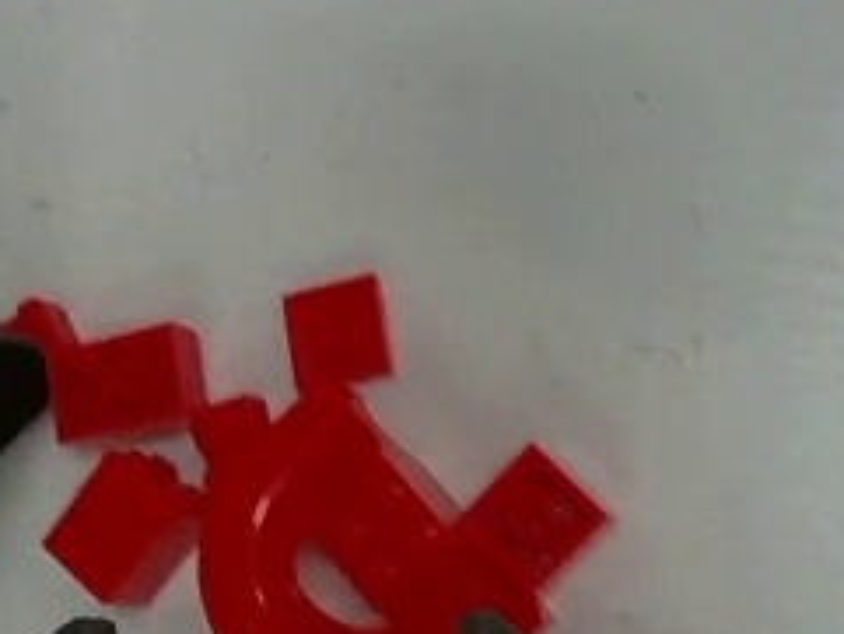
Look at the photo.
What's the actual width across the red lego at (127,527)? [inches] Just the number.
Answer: 0.7
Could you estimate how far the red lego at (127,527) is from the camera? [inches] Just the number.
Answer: 8.5
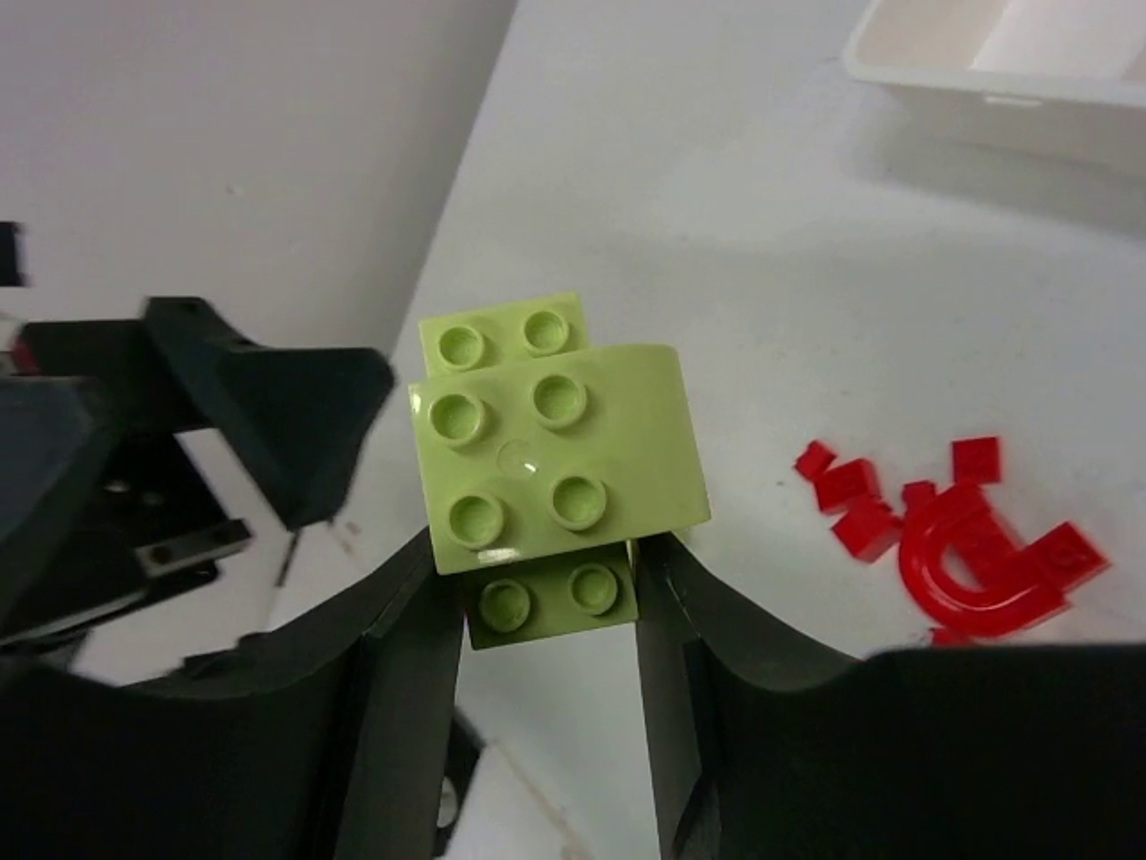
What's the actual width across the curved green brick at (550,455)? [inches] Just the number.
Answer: 1.2
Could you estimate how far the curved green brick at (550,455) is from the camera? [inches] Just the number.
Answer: 4.4
